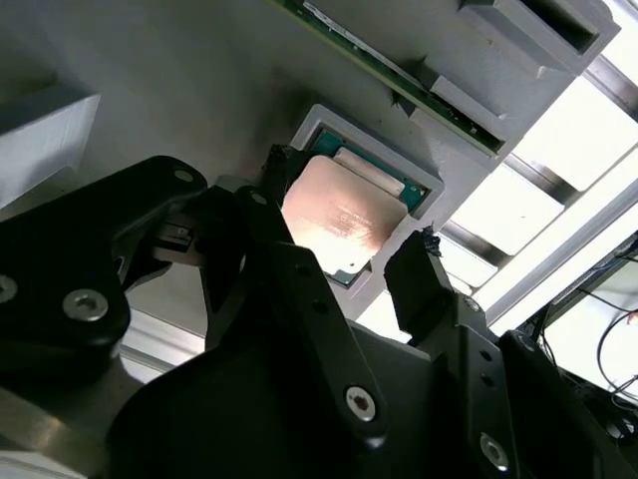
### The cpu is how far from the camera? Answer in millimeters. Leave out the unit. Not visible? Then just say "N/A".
150

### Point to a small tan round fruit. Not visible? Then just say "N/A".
N/A

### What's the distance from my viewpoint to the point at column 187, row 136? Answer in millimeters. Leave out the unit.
150

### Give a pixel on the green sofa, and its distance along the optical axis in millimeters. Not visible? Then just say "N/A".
N/A

